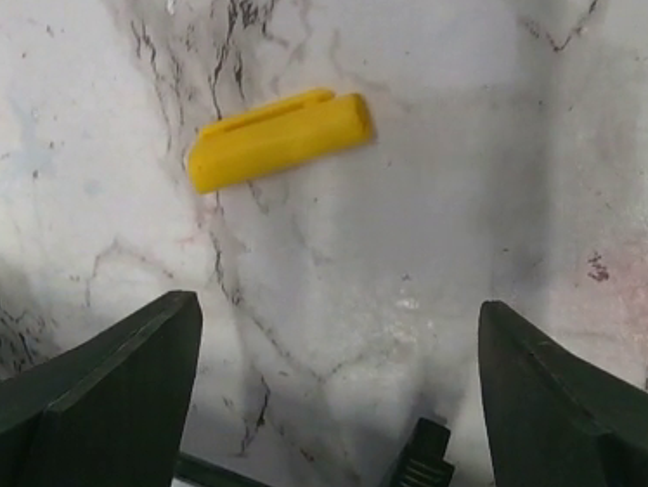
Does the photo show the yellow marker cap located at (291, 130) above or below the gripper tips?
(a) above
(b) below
(a) above
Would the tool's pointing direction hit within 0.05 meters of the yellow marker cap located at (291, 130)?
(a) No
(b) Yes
(b) Yes
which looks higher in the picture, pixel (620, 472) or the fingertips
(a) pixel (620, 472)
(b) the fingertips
(b) the fingertips
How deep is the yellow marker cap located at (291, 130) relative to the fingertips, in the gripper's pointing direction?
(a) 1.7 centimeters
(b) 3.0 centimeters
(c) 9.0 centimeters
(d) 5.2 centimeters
(b) 3.0 centimeters
